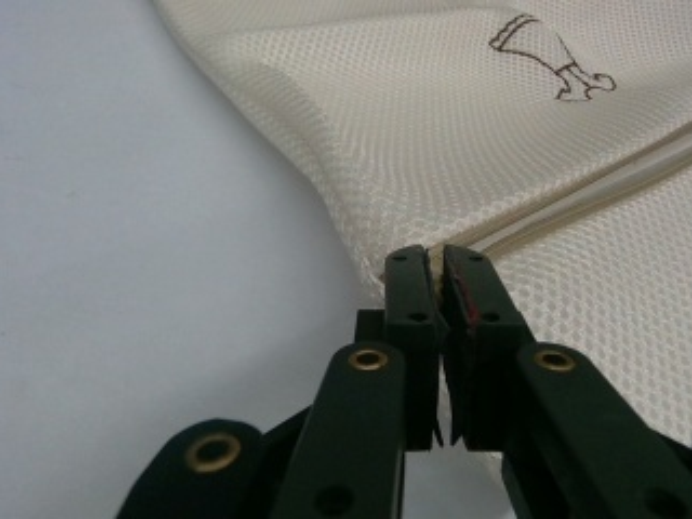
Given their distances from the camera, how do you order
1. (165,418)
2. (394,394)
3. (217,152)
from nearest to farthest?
(394,394) → (165,418) → (217,152)

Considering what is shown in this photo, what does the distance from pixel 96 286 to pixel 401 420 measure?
0.499 ft

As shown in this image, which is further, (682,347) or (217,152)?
(217,152)

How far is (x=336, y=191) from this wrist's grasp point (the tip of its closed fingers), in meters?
0.079

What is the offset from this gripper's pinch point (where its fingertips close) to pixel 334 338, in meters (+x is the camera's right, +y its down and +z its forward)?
(-0.024, 0.021, 0.060)

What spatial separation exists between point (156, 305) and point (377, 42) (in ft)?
0.568

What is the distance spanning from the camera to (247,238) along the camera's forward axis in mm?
195

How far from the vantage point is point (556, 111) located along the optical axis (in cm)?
24.2

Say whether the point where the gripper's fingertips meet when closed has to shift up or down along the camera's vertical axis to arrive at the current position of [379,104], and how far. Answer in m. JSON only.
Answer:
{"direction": "up", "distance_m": 0.083}

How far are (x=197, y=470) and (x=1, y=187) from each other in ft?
0.635

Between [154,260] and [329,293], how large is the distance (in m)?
0.068

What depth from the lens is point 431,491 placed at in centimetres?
14.5

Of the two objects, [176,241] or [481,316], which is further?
[176,241]

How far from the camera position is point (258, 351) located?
0.168 m

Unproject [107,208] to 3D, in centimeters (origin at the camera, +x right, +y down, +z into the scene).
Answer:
(-9.6, -2.1, 19.8)

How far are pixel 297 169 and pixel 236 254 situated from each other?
0.173ft

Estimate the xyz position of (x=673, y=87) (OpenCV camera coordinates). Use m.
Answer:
(0.188, -0.099, 0.252)

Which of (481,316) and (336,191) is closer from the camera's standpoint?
(481,316)

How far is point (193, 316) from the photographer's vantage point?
0.174m

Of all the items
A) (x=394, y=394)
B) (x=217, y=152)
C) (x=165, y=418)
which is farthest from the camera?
(x=217, y=152)

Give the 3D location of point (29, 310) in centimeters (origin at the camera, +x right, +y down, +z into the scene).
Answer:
(-10.8, 1.7, 17.0)

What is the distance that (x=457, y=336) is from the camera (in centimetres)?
8.5

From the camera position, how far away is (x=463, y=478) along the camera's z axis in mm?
146

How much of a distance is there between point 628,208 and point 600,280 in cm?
4.6

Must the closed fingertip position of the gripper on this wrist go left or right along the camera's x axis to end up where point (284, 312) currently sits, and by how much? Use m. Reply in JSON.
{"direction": "left", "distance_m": 0.042}

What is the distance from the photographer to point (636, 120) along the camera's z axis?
0.223m

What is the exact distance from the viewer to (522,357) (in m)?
0.071
